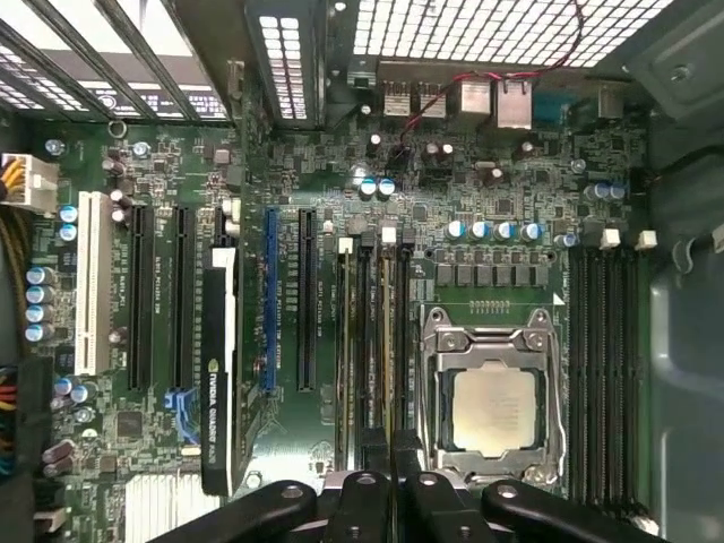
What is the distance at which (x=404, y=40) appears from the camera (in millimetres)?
182

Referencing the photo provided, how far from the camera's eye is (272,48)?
15.2 centimetres

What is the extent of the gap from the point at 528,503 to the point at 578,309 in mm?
159

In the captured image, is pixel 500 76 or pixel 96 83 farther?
pixel 500 76

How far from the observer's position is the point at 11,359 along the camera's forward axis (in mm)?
207

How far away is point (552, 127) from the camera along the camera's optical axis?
0.790 feet

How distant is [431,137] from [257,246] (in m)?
0.112

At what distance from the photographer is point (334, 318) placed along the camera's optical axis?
22.9cm

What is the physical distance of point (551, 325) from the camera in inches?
9.33

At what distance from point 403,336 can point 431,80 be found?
12.6 cm

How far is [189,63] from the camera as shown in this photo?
16.6 cm

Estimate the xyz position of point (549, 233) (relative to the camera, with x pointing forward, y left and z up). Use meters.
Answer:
(0.239, -0.101, 0.023)

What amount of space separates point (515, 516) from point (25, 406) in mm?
207

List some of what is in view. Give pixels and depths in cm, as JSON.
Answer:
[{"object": "black expansion card", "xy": [223, 375], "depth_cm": 15.6}, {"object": "white latch", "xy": [387, 236], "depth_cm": 21.3}, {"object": "processor", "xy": [494, 411], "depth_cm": 22.7}]

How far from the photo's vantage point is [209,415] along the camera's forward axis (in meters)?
0.156

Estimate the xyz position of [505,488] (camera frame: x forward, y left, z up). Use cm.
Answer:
(10.7, -3.5, -5.1)

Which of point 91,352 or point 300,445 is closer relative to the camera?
point 91,352

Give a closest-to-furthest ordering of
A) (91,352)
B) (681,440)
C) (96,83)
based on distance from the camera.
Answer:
(96,83) → (91,352) → (681,440)
